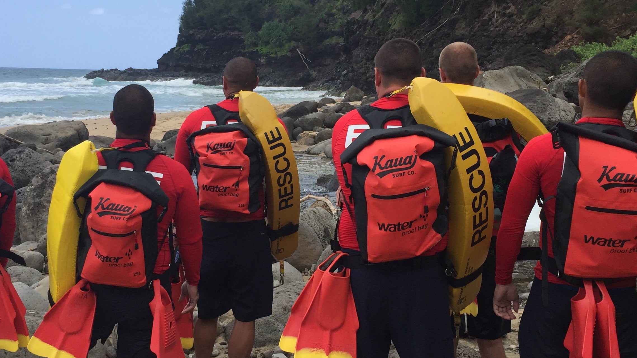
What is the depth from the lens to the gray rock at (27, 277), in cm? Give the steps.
Opposite edges: (6, 270), (43, 277)
Real size across the view ≈ 38.4 cm
Size in pixels = sqrt((43 - 6)^2 + (277 - 270)^2) = 38 px
Focal length ≈ 630 px
Depth = focal length * real size / size in pixels = 630 * 38.4 / 38 = 636.6 cm
